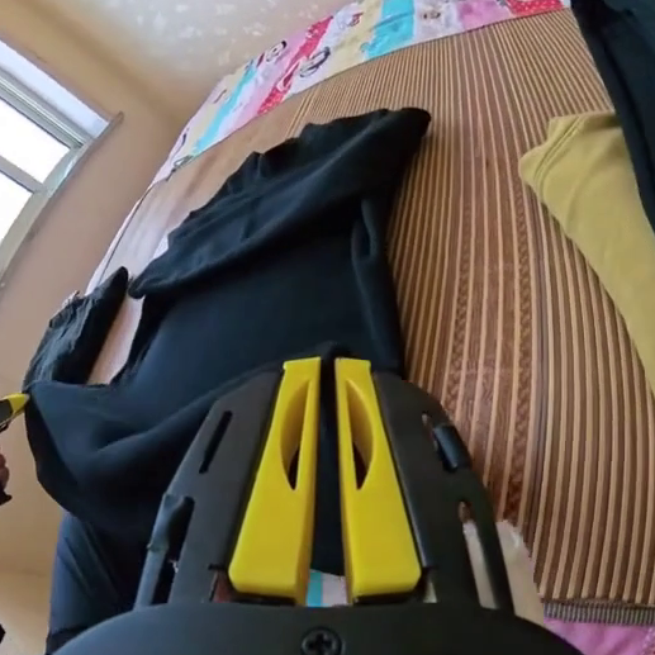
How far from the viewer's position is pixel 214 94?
1465 millimetres

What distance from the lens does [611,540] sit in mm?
144

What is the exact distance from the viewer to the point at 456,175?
381 millimetres

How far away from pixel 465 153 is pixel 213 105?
138.4 cm

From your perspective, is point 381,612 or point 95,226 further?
point 95,226

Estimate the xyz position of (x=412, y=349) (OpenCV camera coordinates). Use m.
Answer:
(0.074, 0.018, 0.304)

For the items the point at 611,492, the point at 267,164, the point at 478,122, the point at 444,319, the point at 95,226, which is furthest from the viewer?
the point at 95,226

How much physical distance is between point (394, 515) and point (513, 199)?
34.8 centimetres

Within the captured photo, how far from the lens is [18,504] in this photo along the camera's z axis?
42.00 inches

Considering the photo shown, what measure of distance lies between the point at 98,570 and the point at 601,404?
28.30 inches

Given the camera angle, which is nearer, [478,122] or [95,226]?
[478,122]

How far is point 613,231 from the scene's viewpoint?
0.628 feet

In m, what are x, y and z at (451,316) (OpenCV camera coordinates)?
(0.107, -0.011, 0.297)

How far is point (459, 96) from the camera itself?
46.0 centimetres

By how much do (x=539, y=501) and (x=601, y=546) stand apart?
50mm

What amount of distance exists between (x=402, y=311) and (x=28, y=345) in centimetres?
162.9

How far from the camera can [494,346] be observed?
0.848 ft

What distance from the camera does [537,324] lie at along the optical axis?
0.802 ft

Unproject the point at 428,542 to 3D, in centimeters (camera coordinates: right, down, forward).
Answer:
(2.0, 4.2, 6.0)

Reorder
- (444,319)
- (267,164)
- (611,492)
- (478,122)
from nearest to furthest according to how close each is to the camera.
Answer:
1. (611,492)
2. (444,319)
3. (478,122)
4. (267,164)

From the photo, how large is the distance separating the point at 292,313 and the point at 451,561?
0.337m

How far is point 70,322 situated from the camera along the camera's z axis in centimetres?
80.2

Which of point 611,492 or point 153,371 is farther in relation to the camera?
point 153,371
